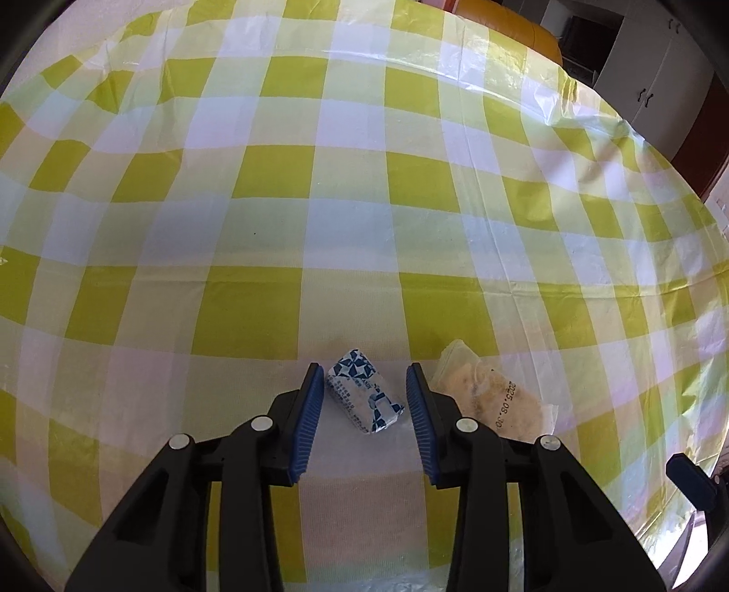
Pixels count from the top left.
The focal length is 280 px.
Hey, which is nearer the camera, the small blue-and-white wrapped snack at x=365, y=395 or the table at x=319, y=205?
small blue-and-white wrapped snack
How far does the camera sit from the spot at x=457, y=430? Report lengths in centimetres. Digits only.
7
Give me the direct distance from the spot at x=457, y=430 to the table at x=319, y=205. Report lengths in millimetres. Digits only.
157
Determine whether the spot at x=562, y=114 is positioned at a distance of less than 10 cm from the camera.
no
